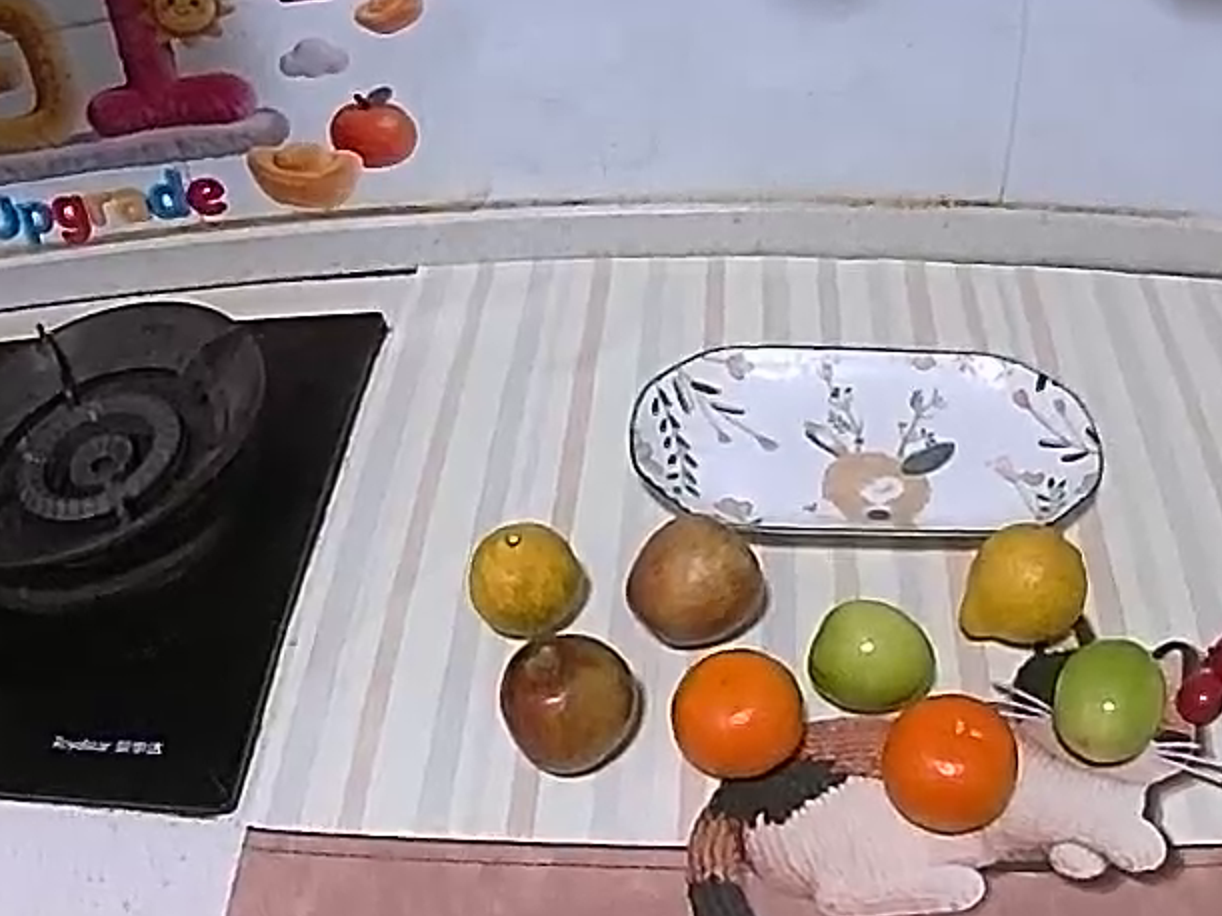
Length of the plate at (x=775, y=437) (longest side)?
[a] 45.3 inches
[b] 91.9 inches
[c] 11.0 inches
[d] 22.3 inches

[c] 11.0 inches

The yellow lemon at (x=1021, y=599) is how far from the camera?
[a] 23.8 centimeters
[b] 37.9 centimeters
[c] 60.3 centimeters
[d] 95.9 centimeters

[c] 60.3 centimeters

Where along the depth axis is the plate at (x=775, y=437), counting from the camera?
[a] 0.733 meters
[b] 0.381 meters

[a] 0.733 meters

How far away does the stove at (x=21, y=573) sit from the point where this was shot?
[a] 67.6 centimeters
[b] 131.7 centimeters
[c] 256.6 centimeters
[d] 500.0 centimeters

[a] 67.6 centimeters

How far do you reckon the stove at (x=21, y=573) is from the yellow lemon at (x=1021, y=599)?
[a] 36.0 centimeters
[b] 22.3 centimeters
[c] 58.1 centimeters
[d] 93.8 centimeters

[c] 58.1 centimeters

